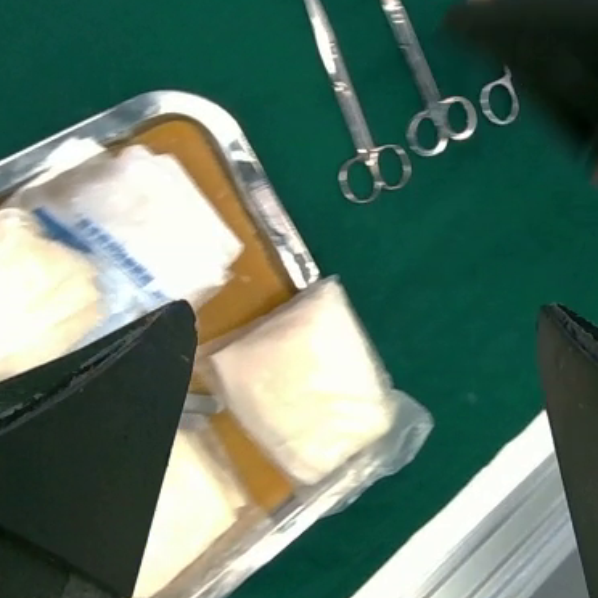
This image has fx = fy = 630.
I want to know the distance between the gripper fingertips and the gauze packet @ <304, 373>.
approx. 21.4cm

